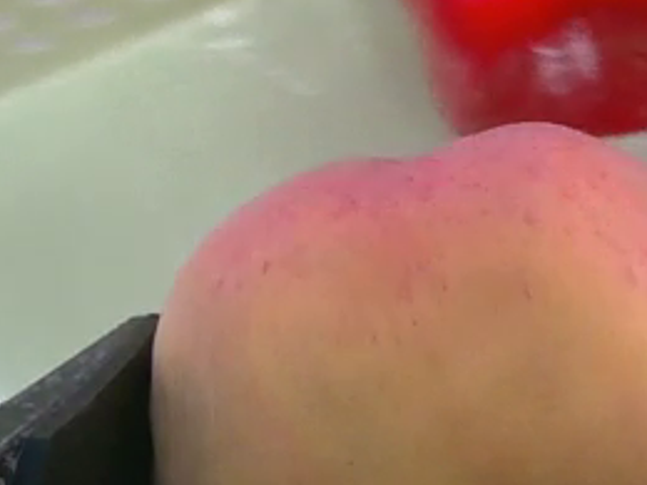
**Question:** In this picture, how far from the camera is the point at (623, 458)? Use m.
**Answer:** 0.107

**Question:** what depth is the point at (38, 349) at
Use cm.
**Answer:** 26.1

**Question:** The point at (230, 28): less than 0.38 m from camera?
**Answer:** Yep

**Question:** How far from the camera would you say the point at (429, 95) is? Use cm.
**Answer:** 24.3

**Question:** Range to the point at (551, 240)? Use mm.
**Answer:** 112

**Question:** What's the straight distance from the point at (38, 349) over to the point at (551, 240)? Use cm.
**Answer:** 17.4

